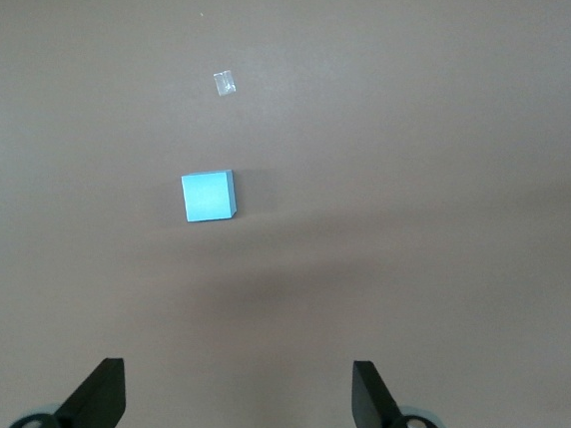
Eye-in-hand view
What's the grasp width for the blue block, in millimeters? Roughly is fine. Around 67 millimetres
What's the distance to the blue block from the camera position, in millimeters? Roughly is fine. Around 515 millimetres
